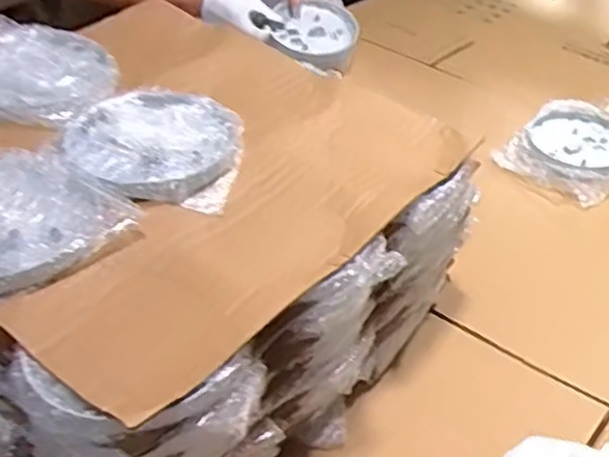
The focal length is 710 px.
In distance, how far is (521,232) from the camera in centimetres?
80.1

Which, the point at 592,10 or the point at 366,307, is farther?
the point at 592,10

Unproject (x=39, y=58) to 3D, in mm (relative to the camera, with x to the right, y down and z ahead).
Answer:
(-248, -159, 703)

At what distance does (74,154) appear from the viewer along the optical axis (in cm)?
57.0

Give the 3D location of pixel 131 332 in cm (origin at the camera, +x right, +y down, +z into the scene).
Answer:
(-11.2, 6.8, 46.9)

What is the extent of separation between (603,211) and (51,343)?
0.647 meters

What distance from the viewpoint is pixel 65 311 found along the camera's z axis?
1.580ft

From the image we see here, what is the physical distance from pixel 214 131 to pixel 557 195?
0.458 m

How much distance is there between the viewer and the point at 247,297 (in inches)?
19.08

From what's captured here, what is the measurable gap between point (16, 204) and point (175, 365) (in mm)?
189

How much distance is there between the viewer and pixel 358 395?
0.640 meters

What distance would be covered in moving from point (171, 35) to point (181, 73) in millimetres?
65

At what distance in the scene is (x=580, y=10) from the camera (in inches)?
50.70

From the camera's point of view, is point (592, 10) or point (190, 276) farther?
point (592, 10)

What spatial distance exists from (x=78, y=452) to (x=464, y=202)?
14.76 inches

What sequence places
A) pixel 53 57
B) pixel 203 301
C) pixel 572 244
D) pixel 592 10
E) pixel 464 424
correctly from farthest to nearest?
1. pixel 592 10
2. pixel 572 244
3. pixel 53 57
4. pixel 464 424
5. pixel 203 301

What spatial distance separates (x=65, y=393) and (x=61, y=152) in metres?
0.209

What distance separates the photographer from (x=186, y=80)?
2.263ft

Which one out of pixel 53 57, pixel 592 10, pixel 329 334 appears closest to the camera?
pixel 329 334

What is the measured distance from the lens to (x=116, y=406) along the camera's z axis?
430mm

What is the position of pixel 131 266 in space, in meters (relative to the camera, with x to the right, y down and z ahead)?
(-0.122, 0.028, 0.513)

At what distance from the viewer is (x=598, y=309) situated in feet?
2.346

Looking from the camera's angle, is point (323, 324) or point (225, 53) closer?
point (323, 324)
